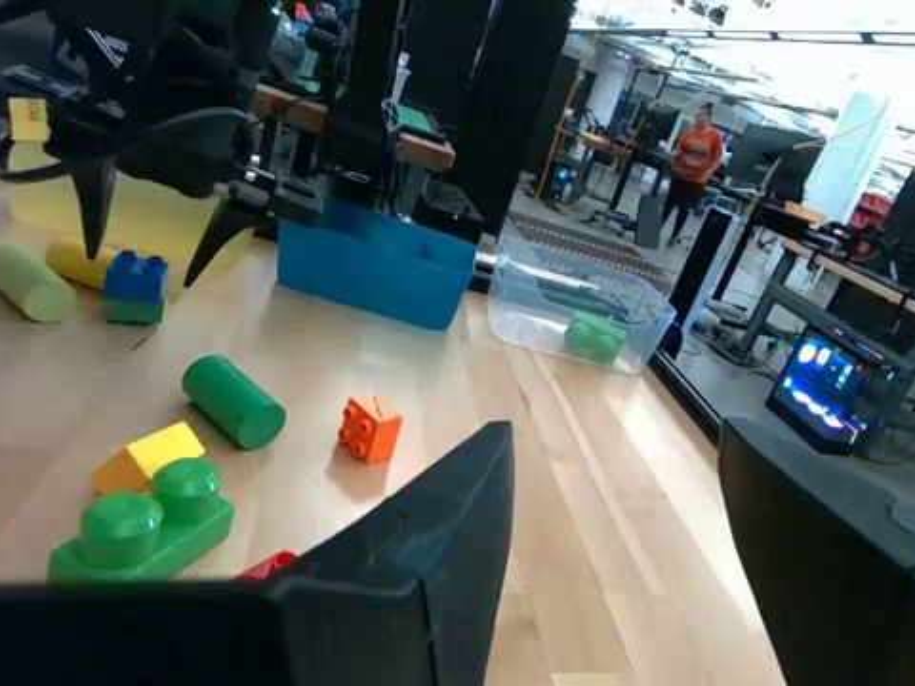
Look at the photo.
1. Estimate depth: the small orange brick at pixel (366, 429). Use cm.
Its depth is about 37.7 cm.
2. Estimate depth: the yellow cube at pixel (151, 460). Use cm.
Its depth is about 27.7 cm.
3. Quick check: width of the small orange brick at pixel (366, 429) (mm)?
I'd put it at 36 mm.
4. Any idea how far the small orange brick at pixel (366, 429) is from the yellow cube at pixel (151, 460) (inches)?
It comes to 4.7 in.
